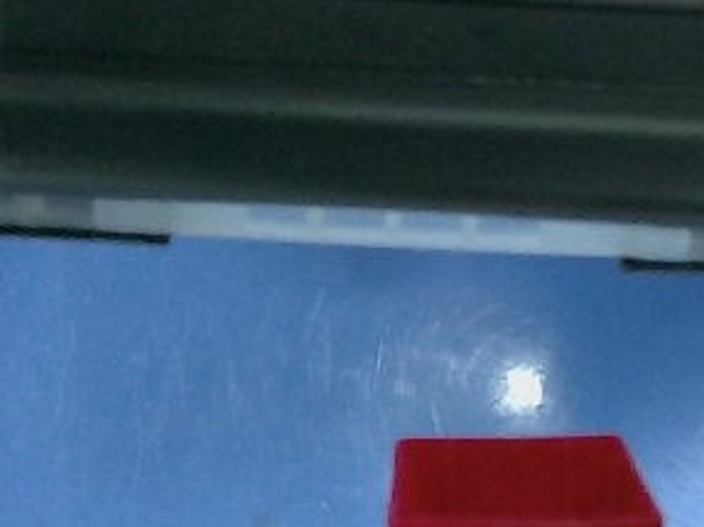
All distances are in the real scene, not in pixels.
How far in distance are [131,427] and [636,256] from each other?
0.209 metres

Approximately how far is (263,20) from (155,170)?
0.026 metres

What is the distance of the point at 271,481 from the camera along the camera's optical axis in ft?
1.115

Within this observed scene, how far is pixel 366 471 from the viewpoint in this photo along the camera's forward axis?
1.107 feet

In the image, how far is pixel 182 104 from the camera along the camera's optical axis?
0.156 meters

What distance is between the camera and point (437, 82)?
158mm

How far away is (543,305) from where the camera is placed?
329mm

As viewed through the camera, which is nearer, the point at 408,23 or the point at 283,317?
the point at 408,23

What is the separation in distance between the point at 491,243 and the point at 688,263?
3.0 centimetres

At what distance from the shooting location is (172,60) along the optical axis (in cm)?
16.0

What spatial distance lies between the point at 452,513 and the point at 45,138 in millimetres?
74

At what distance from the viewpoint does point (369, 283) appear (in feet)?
1.085

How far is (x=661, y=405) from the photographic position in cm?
33.1

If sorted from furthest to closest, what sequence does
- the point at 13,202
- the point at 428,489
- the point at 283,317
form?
the point at 283,317, the point at 13,202, the point at 428,489

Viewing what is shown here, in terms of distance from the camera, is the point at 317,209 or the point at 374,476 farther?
the point at 374,476

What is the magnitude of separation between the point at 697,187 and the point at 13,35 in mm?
98

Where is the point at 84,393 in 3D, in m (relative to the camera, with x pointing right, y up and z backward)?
(-0.077, -0.038, -0.339)

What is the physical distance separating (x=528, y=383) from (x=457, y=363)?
22 mm

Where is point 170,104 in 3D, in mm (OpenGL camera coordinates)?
(-25, 22, -157)

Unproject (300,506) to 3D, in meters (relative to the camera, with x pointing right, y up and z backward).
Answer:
(-0.015, -0.072, -0.340)

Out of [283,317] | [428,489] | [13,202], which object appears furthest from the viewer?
[283,317]

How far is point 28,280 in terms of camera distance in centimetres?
33.6
